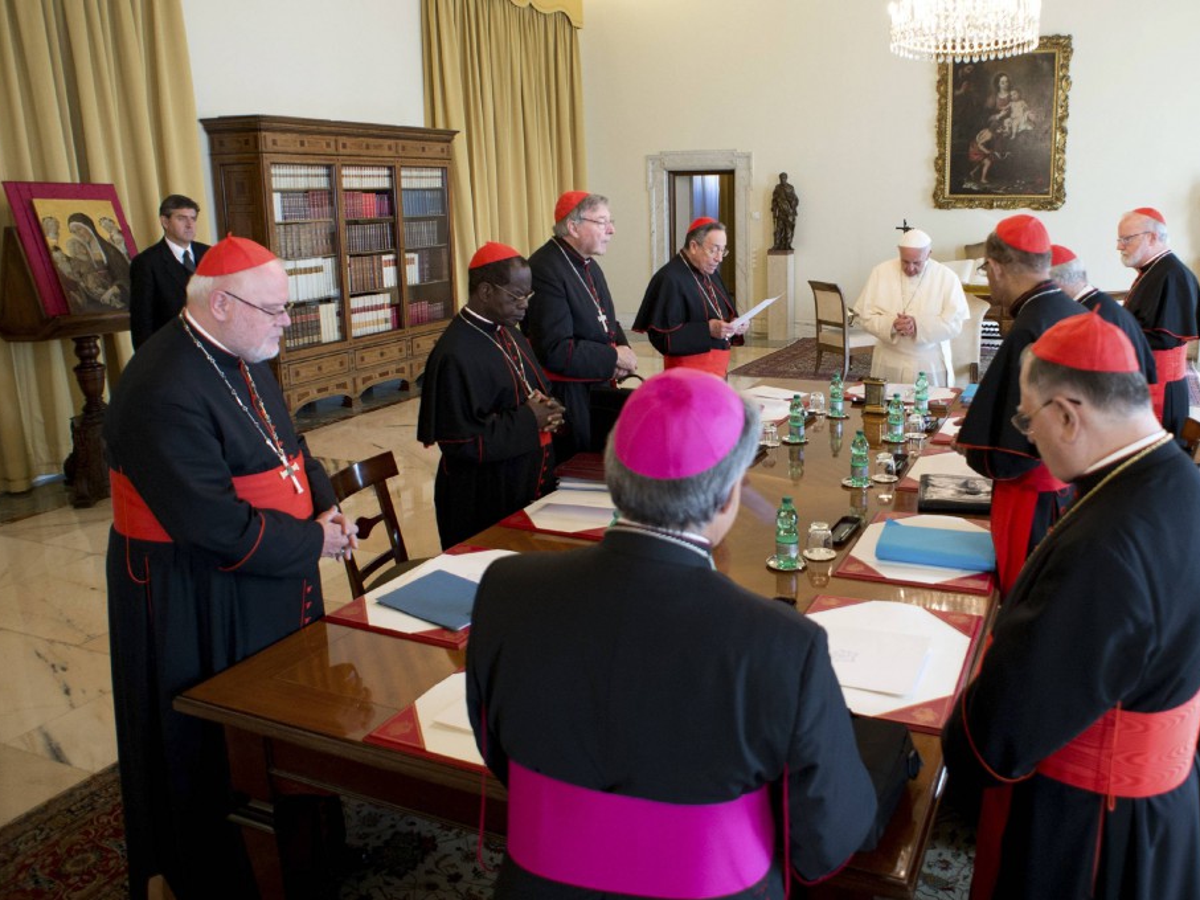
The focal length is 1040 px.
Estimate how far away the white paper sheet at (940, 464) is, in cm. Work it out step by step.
Endpoints: (905, 477), (979, 473)
True size ≈ 25.6 cm
Size in pixels = √((979 - 905)² + (477 - 473)²) = 74 px
Depth = focal length · true size / size in pixels = 1040 · 25.6 / 74 = 359.8 cm
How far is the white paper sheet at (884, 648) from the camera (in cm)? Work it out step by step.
Endpoints: (828, 642), (971, 642)
True size ≈ 30.4 cm
Size in pixels = 971 - 828 = 143 px
Depth = focal length · true size / size in pixels = 1040 · 30.4 / 143 = 221.1 cm
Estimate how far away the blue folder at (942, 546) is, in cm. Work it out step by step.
Endpoints: (877, 541), (995, 554)
True size ≈ 30.6 cm
Size in pixels = √((995 - 877)² + (554 - 541)²) = 119 px
Depth = focal length · true size / size in pixels = 1040 · 30.6 / 119 = 267.4 cm
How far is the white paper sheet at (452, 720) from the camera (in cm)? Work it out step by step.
Endpoints: (461, 672), (481, 767)
True size ≈ 17.7 cm
Size in pixels = √((481 - 461)² + (767 - 672)²) = 97 px
Depth = focal length · true size / size in pixels = 1040 · 17.7 / 97 = 189.8 cm
